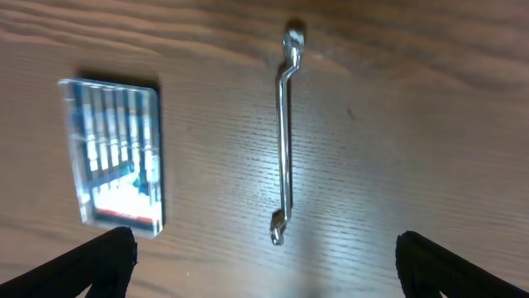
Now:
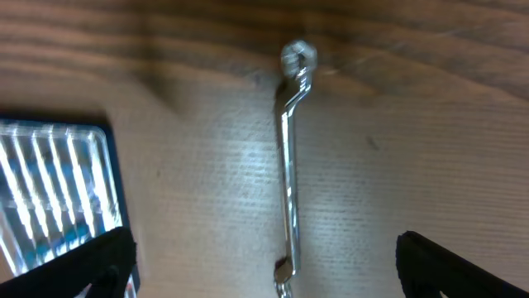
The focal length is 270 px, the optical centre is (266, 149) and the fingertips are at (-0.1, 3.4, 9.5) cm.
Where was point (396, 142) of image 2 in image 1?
[369, 115]
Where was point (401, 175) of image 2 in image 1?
[374, 143]
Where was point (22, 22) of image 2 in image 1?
[112, 11]
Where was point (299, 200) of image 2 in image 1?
[292, 158]
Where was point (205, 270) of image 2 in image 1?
[216, 214]
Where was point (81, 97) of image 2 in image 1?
[143, 66]
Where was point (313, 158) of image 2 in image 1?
[304, 123]
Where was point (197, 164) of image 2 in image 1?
[217, 122]
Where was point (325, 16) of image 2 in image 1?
[315, 15]
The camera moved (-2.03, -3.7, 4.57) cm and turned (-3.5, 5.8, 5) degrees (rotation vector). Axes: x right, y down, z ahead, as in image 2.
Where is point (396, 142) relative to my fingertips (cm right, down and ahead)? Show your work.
In image 1: (369, 115)
Lens distortion: small
Corrected for the turn = (369, 115) rotated by (3.5, -5.8, -5) degrees = (336, 92)
Disparity in x = 336 − 396 = -60 px
Pixels from centre = 336 − 266 = 70 px
Depth = (focal length × move right − pixels from centre × move ahead) / disparity = (270 × (-2.03) − 70 × 4.57) / (-60) = (-548.1 − 319.9) / (-60) = -868 / (-60) = 14.5 cm
Right of the camera = (x − centre x) × depth / focal length = (396 − 266) × 14.5 / 270 = 7.0 cm
Down from the camera = (y − centre y) × depth / focal length = (142 − 149) × 14.5 / 270 = -0.4 cm
From the fingertips = (right, down, depth) − fingertips = (7.0, -0.4, 14.5) − (-0.1, 3.4, 9.5) = (7.1, -3.8, 5.0) cm
Between the fingers? no
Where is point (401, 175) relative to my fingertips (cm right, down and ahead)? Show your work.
In image 1: (374, 143)
Lens distortion: small
Corrected for the turn = (374, 143) rotated by (3.5, -5.8, -5) degrees = (342, 119)
Disparity in x = 342 − 401 = -59 px
Pixels from centre = 342 − 266 = 76 px
Depth = (focal length × move right − pixels from centre × move ahead) / disparity = (270 × (-2.03) − 76 × 4.57) / (-59) = (-548.1 − 347.32) / (-59) = -895.42 / (-59) = 15.2 cm
Right of the camera = (x − centre x) × depth / focal length = (401 − 266) × 15.2 / 270 = 7.6 cm
Down from the camera = (y − centre y) × depth / focal length = (175 − 149) × 15.2 / 270 = 1.5 cm
From the fingertips = (right, down, depth) − fingertips = (7.6, 1.5, 15.2) − (-0.1, 3.4, 9.5) = (7.7, -1.9, 5.7) cm
Between the fingers? no
